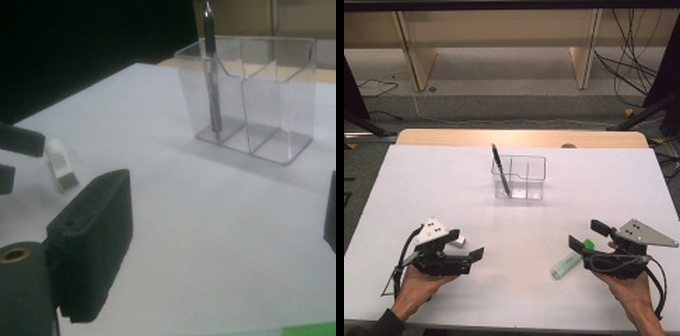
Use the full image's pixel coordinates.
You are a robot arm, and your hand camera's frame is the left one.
Any idea how wide the organiser at (255, 98) is?
0.133 metres or so.
